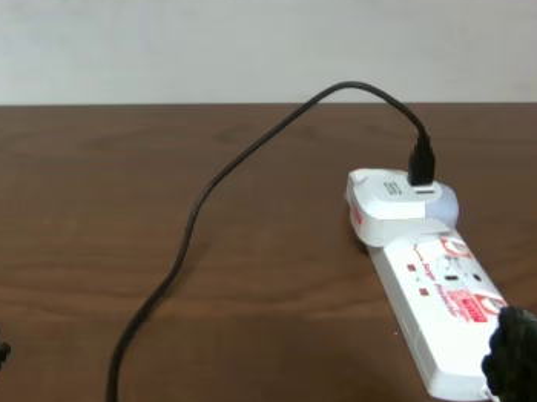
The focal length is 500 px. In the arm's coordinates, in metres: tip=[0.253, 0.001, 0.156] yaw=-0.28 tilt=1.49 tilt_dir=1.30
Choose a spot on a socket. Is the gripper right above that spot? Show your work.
Socket: at (438, 287)
Spot straight below the gripper: below the picture
Error right in the picture ≈ 0.123 m
Error up in the picture ≈ 0.172 m
Picture right, in the arm's axes = (cos(yaw), sin(yaw)) = (cos(-0.28), sin(-0.28)) = (0.961, -0.276)
Picture up, in the arm's axes = (-sin(yaw), cos(yaw)) = (0.276, 0.961)
Move = error right × picture right + error up × picture up = 0.123 × (0.961, -0.276) + 0.172 × (0.276, 0.961) = (0.166, 0.131) m
Goal = tip + move = (0.253, 0.001) + (0.166, 0.131) = (0.419, 0.132) m
Distance to move = √(0.166² + 0.131²) = 0.211 m
Lined up (within 0.02 m)? 0.211 ≥ 0.02, so no
